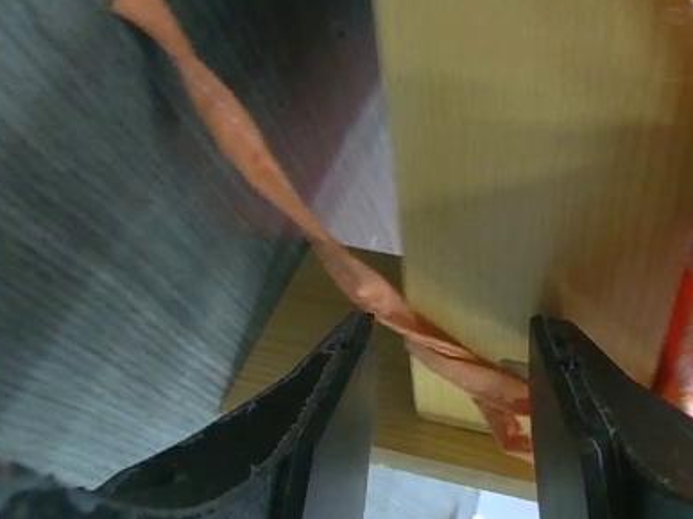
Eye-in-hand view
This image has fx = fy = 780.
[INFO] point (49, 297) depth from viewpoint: 13.5 cm
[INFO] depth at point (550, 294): 13.6 cm
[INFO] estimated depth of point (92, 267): 14.4 cm
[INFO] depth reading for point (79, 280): 14.1 cm
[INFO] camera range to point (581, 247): 12.6 cm
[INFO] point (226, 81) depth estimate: 17.2 cm
